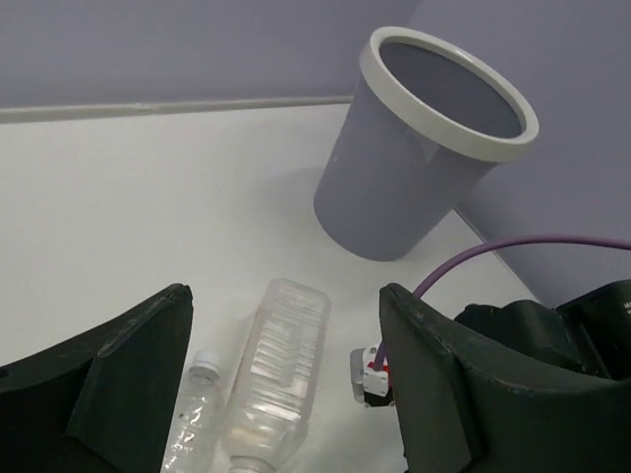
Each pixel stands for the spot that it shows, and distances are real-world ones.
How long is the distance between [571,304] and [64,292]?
1.630ft

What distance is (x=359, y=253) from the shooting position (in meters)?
0.702

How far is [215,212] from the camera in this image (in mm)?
644

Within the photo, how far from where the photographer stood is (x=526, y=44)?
773 mm

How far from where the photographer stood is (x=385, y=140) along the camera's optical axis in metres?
0.560

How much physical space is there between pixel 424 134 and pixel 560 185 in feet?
1.338

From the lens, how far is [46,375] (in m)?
0.071

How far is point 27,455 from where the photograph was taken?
60mm

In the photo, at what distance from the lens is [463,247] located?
826 mm

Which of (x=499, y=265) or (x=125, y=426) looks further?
(x=499, y=265)

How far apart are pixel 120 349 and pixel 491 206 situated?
2.947ft

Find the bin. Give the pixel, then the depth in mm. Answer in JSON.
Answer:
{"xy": [391, 190], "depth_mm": 599}

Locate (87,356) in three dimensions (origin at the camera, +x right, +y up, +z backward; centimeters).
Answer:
(-4.3, -2.3, -8.2)

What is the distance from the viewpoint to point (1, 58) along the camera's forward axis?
1.869 feet

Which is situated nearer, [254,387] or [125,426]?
[125,426]

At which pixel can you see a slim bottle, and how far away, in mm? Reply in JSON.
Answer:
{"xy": [193, 438], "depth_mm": 438}

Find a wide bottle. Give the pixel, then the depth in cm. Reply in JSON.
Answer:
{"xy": [278, 382], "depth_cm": 43.4}

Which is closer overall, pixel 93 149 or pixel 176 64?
pixel 93 149

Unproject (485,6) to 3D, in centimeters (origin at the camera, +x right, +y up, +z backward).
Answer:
(31.1, 42.1, -81.4)

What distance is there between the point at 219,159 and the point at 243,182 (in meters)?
0.059
